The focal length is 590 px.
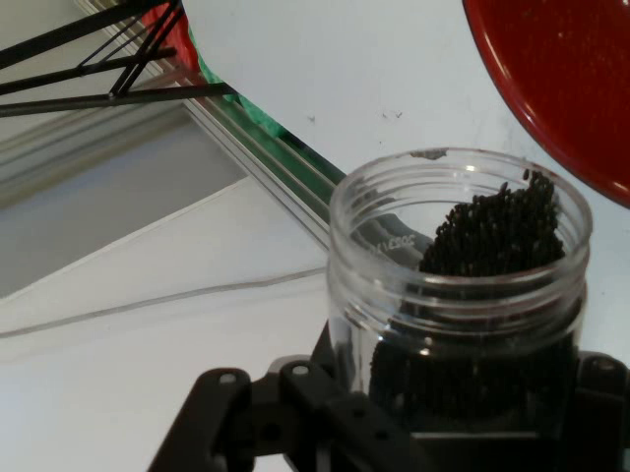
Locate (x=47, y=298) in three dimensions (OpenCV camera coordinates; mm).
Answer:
(-358, 84, 805)

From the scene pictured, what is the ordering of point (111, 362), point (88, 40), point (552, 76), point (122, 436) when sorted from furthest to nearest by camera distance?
1. point (88, 40)
2. point (111, 362)
3. point (122, 436)
4. point (552, 76)

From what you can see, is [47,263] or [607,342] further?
[47,263]

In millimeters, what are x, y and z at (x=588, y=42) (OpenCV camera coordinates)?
(97, -69, 213)

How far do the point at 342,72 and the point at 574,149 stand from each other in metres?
0.27

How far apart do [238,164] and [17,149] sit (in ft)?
1.25

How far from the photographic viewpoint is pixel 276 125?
82.4 centimetres

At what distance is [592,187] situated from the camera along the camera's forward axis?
8.03 inches

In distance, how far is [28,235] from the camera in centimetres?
90.9

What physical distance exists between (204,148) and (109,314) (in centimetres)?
35.4

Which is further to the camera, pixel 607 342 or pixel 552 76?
pixel 607 342

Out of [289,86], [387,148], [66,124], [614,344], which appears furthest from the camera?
[66,124]

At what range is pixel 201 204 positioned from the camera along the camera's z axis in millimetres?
898

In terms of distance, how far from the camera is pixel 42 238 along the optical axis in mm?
898

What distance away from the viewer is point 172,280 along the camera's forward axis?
788 millimetres

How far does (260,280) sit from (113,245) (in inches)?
9.76

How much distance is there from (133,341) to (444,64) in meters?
0.54

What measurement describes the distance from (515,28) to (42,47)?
0.73m

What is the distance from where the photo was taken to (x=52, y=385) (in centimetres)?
69.9

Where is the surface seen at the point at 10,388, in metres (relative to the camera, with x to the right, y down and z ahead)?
(-0.359, 0.180, 0.707)

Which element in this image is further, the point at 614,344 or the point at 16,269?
the point at 16,269

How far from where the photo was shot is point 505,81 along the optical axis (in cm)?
21.6

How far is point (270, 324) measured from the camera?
0.71 metres
